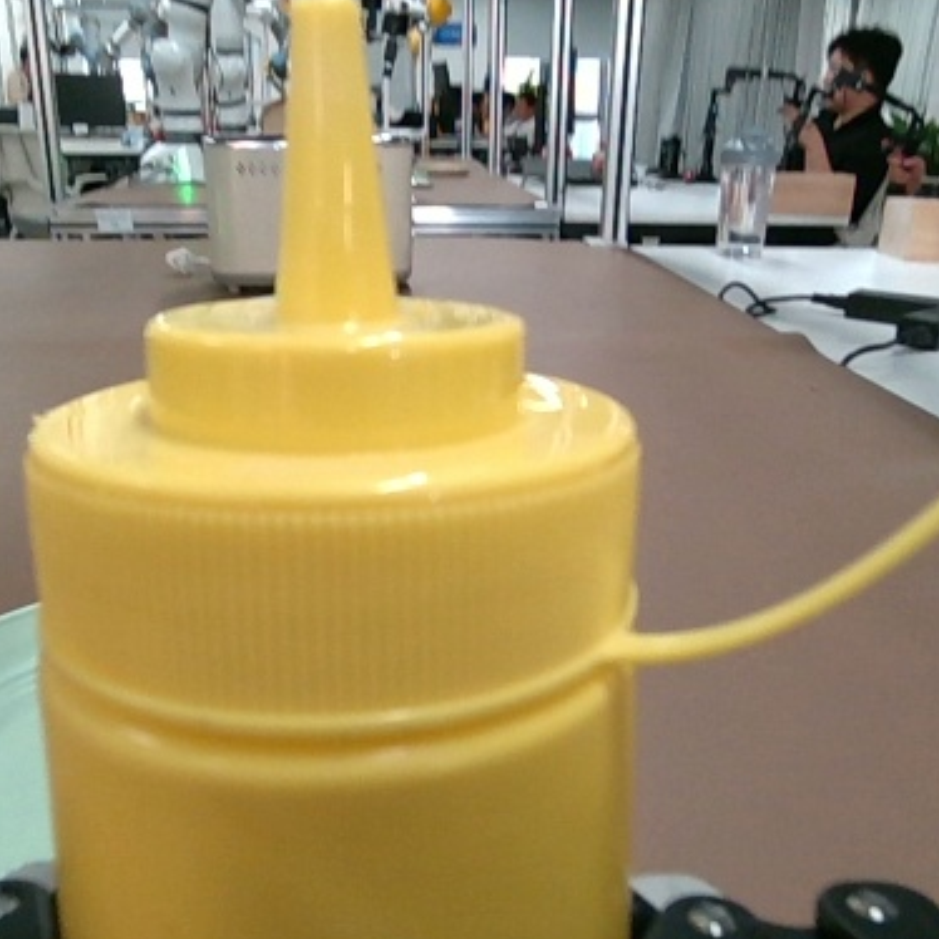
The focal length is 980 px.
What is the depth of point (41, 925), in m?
0.103
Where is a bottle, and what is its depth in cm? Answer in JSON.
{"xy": [335, 543], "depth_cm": 7.8}
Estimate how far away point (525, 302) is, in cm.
114.0
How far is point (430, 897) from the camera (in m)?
0.085
